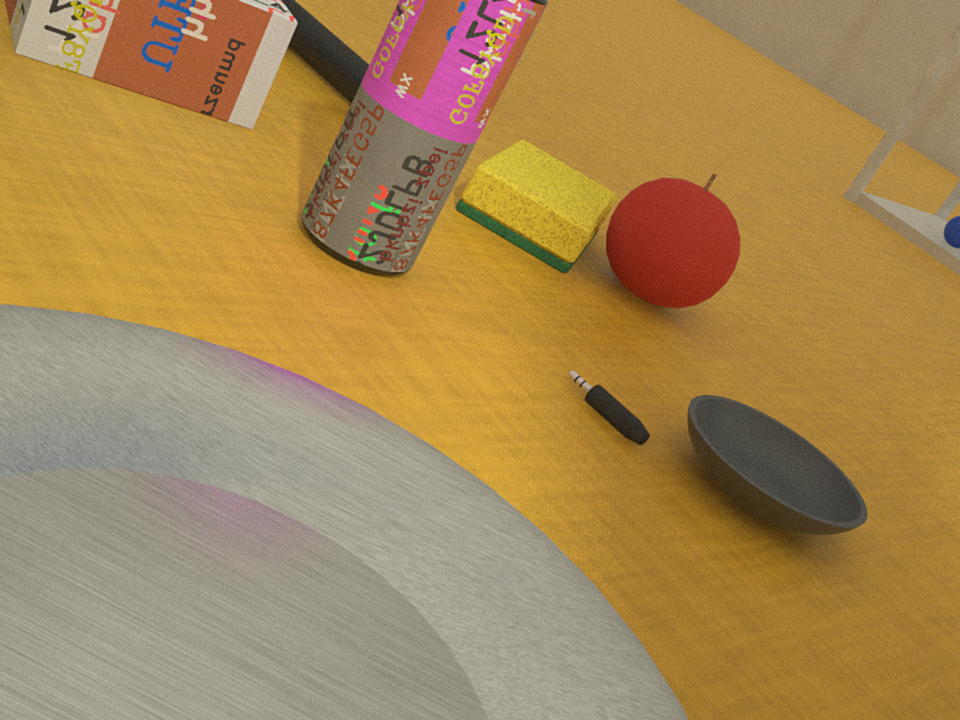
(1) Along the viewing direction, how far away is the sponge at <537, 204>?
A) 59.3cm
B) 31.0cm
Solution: A)
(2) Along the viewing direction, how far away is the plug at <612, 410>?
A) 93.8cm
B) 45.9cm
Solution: B)
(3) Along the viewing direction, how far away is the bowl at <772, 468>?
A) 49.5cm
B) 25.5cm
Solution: A)
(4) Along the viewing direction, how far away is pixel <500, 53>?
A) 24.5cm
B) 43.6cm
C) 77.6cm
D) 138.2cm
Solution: B)
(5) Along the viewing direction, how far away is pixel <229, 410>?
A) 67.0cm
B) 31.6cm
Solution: B)
